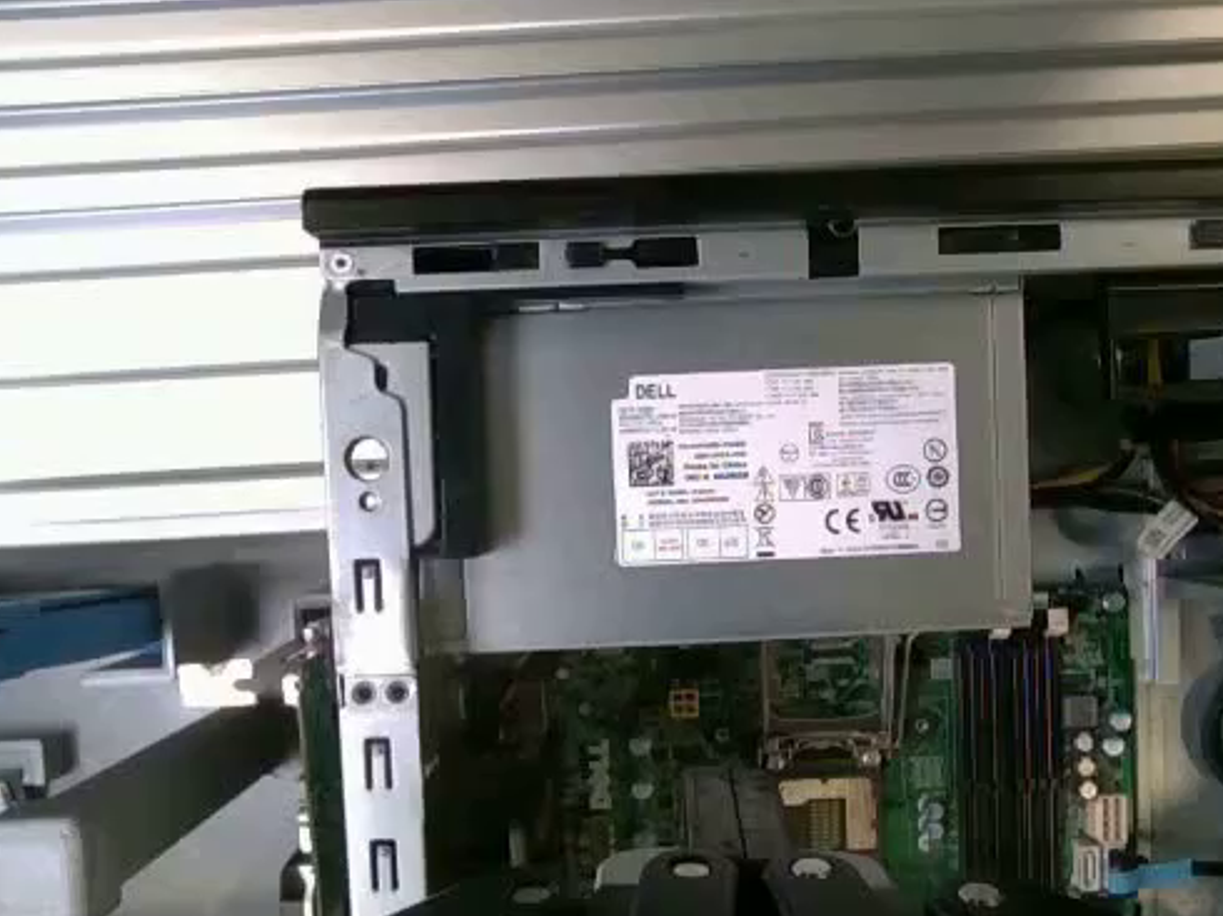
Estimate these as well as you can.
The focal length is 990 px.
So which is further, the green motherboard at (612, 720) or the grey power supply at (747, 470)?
The green motherboard.
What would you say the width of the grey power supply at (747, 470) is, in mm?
77 mm.
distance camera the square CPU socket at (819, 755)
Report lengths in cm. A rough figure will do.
37 cm.
